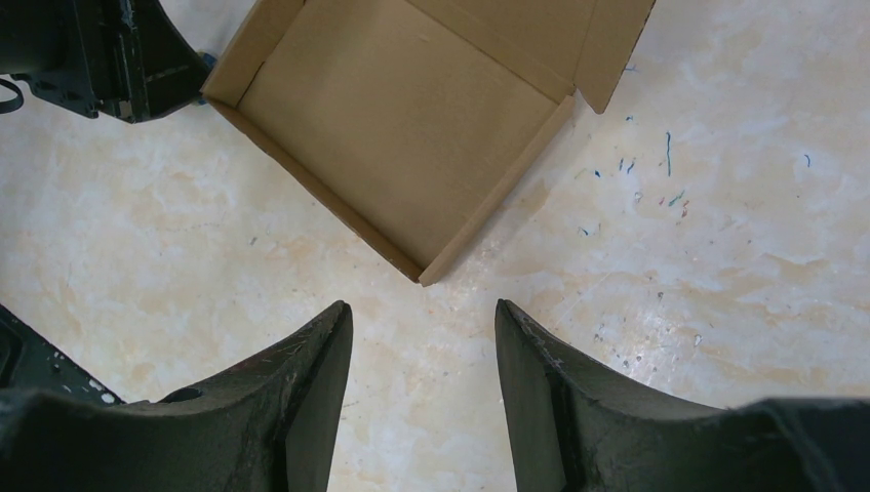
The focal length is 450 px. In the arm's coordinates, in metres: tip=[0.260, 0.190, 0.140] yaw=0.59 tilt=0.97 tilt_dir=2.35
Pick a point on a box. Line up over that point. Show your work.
Box: pixel (400, 96)
Where the gripper would land: (481, 298)
Error right in the picture ~ -0.052 m
Error up in the picture ~ 0.130 m
Picture right, in the arm's axes = (cos(yaw), sin(yaw)) = (cos(0.59), sin(0.59)) = (0.831, 0.556)
Picture up, in the arm's axes = (-sin(yaw), cos(yaw)) = (-0.556, 0.831)
Move = error right * picture right + error up * picture up = -0.052 * (0.831, 0.556) + 0.130 * (-0.556, 0.831) = (-0.115, 0.079) m
Target = tip + move = (0.260, 0.190) + (-0.115, 0.079) = (0.145, 0.269) m
Distance to move = sqrt((-0.115)**2 + 0.079**2) = 0.140 m
Lined up already (within 0.02 m)? 0.140 >= 0.02, so no
